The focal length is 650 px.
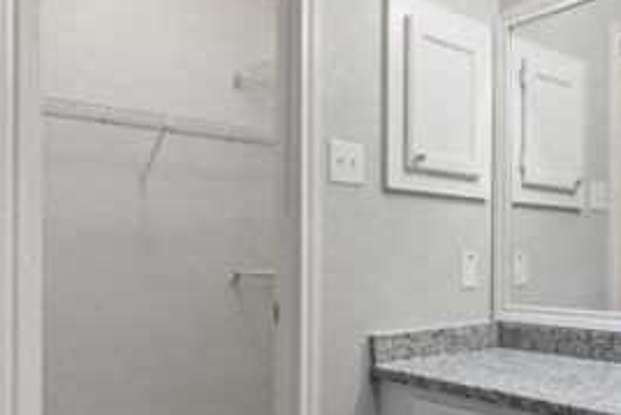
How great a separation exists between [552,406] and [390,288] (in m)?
0.68

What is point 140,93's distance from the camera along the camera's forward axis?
3.13 metres

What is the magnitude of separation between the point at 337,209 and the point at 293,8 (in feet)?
1.74

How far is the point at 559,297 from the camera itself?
6.44 feet

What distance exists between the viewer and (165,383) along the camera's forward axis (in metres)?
3.07

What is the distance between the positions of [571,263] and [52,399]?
2141 millimetres

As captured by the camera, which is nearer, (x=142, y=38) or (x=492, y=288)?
(x=492, y=288)

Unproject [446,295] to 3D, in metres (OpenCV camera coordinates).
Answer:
(0.43, 0.28, 2.00)

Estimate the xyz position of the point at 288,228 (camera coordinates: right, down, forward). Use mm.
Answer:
(-44, 62, 1735)

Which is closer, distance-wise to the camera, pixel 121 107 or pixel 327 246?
pixel 327 246

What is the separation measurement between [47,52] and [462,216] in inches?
73.2

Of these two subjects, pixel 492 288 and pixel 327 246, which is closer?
pixel 327 246

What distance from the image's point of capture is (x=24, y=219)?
1418 mm

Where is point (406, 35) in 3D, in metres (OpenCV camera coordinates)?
(0.30, -0.49, 1.96)

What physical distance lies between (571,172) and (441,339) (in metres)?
0.68

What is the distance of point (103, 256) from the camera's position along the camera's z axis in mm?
2977

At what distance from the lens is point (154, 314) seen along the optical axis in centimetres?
307

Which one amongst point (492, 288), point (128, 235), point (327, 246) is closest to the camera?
point (327, 246)

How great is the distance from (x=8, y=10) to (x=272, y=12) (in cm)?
226

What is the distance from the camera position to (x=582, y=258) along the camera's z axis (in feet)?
6.28

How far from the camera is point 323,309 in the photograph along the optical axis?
174 cm

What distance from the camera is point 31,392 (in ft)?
4.69

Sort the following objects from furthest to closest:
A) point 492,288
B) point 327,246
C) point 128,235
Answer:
point 128,235 → point 492,288 → point 327,246
